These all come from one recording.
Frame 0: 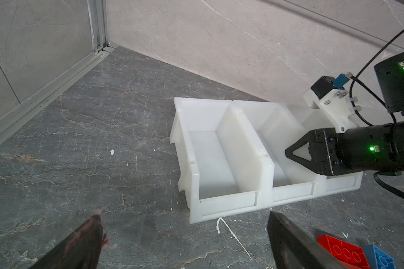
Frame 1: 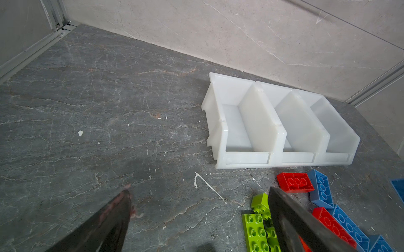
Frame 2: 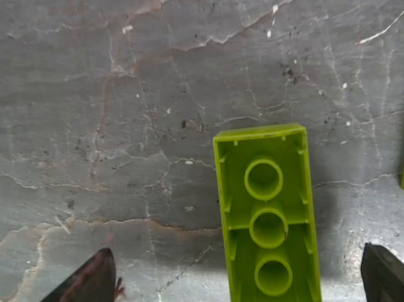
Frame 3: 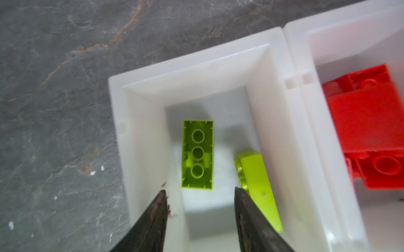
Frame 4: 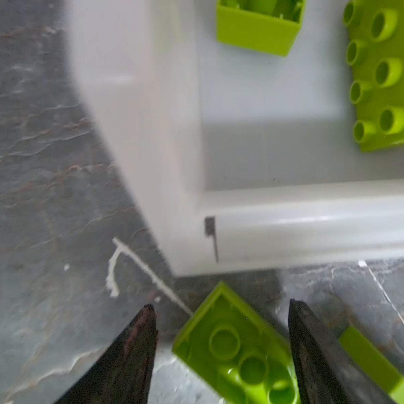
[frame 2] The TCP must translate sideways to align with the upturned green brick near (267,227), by 0.4 inches to the right.
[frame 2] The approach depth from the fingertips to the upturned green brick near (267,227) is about 0.4 inches.
